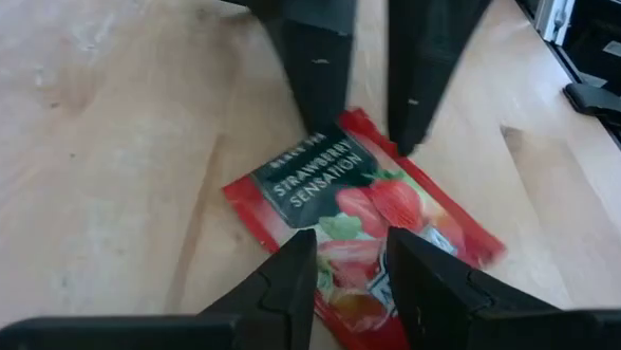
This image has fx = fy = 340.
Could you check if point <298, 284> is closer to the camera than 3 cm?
no
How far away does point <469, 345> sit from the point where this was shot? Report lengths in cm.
5.8
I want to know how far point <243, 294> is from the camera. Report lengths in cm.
6.5
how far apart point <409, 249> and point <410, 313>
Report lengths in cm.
1.6
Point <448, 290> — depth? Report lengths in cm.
6.5
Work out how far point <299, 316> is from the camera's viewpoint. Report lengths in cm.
7.0
